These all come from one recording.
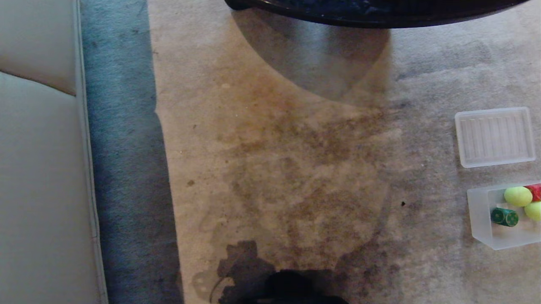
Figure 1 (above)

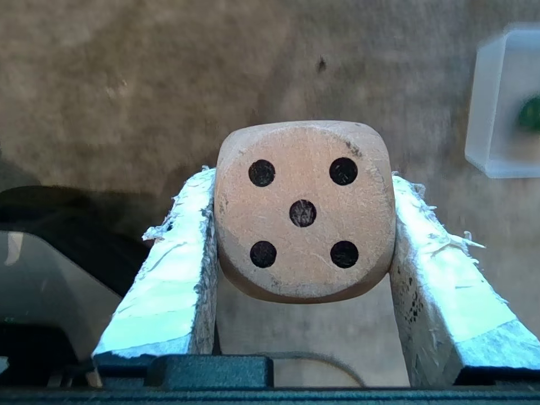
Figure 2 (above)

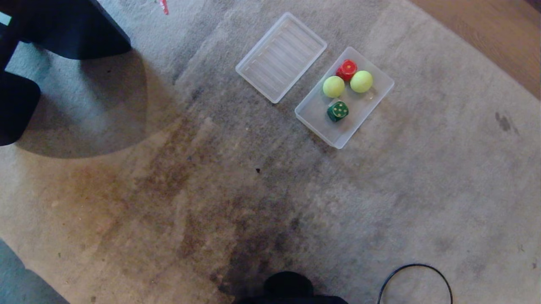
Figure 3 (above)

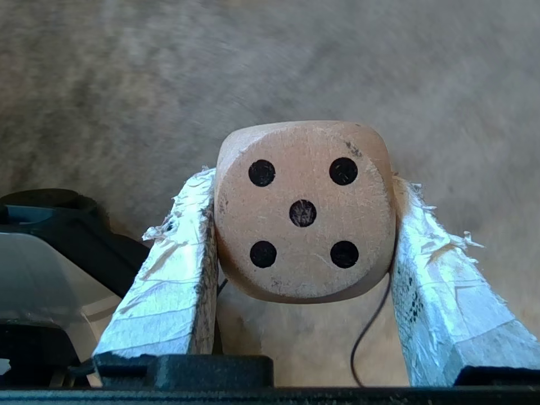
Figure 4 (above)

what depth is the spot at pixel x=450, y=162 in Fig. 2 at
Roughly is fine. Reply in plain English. The camera is 55 centimetres from the spot at pixel x=450, y=162 in Fig. 2.
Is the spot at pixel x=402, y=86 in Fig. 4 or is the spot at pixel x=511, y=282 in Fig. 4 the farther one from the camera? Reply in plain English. The farther one is the spot at pixel x=511, y=282 in Fig. 4.
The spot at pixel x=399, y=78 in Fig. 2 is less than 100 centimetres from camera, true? yes
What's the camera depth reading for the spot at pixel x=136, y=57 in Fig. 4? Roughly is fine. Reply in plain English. Maybe 52 centimetres.
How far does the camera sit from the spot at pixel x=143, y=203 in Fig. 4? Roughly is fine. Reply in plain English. 58 centimetres, roughly.
